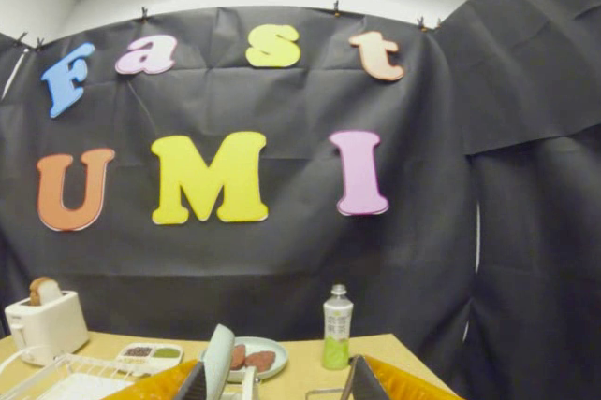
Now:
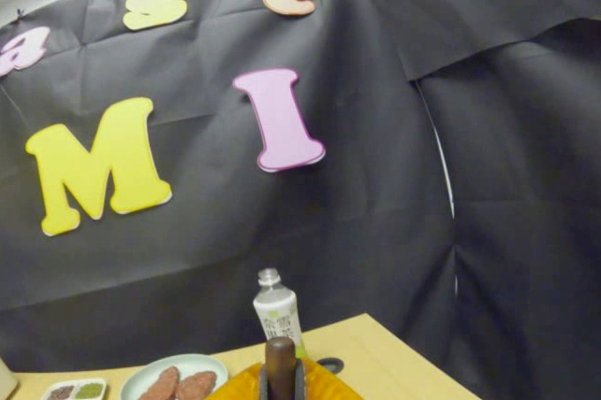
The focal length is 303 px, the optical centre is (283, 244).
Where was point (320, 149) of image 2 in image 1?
[385, 204]
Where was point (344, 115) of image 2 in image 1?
[409, 178]
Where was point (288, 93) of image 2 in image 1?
[370, 154]
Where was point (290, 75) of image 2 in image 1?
[374, 138]
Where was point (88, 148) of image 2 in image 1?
[207, 163]
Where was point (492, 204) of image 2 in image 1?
[506, 267]
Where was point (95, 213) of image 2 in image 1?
[203, 216]
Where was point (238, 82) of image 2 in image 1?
[333, 137]
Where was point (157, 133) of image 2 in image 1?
[264, 165]
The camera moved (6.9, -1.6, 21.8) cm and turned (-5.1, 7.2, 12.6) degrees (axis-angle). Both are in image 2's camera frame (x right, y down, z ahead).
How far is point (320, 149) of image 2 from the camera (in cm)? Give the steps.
Match in image 1: (385, 204)
Lens distortion: too large to triangulate
Depth by eye ≈ 71.1 cm
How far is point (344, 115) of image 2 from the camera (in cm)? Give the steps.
Match in image 1: (409, 178)
Lens distortion: too large to triangulate
Depth by eye ≈ 72.6 cm
